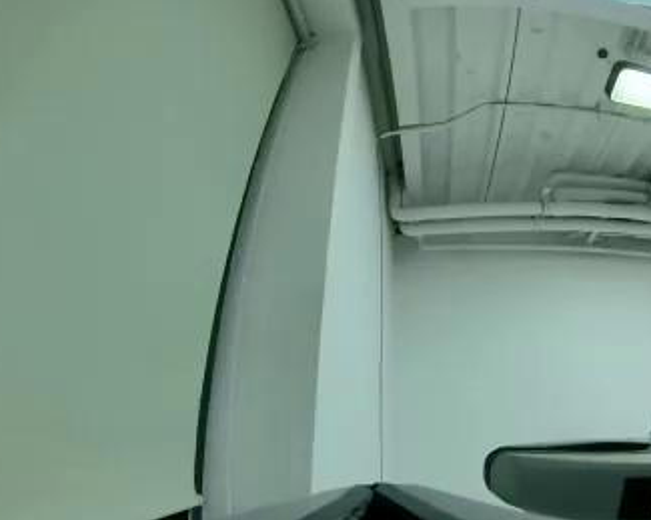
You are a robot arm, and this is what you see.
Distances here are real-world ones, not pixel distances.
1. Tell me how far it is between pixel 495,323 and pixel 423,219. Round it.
3ft
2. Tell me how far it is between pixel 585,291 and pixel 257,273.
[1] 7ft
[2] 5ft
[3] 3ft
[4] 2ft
[1]
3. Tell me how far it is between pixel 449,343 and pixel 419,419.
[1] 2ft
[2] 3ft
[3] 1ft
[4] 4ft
[1]
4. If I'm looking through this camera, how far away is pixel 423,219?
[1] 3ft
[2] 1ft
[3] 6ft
[3]
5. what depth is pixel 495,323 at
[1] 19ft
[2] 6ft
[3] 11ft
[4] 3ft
[2]
